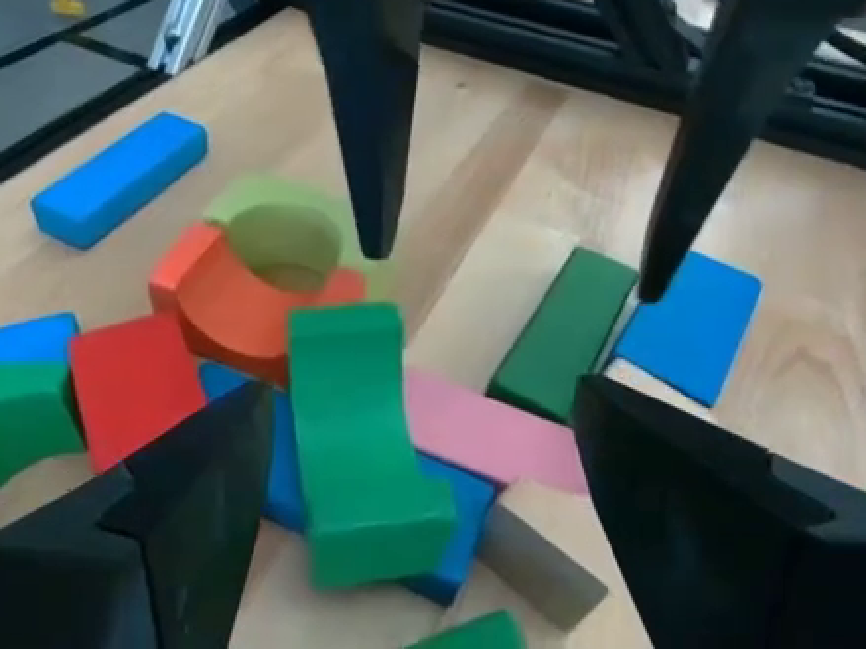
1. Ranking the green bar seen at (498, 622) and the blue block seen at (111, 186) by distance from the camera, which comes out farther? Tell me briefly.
The blue block, it's more distant.
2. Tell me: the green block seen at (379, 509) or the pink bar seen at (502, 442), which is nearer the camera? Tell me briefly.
That's the green block.
